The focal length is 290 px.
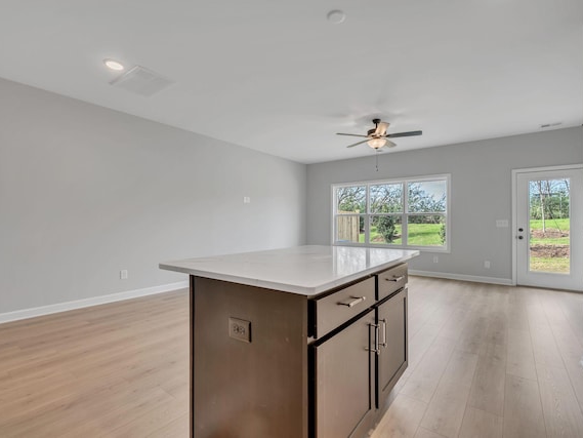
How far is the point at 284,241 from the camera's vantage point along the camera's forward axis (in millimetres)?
6863

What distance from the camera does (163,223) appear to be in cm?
445

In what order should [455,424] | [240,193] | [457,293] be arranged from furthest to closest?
[240,193]
[457,293]
[455,424]

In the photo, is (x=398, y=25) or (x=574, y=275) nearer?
(x=398, y=25)

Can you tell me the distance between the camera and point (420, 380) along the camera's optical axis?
2.04 meters

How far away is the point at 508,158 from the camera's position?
198 inches

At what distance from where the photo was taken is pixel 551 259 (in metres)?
4.65

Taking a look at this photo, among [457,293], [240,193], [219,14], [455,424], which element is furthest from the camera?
[240,193]

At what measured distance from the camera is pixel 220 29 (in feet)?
7.47

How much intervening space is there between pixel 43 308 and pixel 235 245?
9.62 ft

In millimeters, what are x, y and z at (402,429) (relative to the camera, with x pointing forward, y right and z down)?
(1552, 586, 1112)

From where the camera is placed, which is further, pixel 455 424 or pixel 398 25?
pixel 398 25

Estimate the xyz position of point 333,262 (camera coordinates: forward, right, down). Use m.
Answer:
(1.53, 0.22, 0.22)

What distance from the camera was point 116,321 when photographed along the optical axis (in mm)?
3141

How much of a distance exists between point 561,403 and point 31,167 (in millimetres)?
5051

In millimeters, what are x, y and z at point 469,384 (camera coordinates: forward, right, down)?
(1979, 1203, 1113)

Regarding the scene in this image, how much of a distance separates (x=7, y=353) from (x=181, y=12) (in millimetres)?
3007

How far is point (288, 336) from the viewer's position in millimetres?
1052

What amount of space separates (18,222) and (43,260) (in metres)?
0.48

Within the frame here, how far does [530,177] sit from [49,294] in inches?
279

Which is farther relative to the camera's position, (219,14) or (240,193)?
(240,193)

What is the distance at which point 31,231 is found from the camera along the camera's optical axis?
3.25m

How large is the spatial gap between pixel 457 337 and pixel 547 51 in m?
2.67
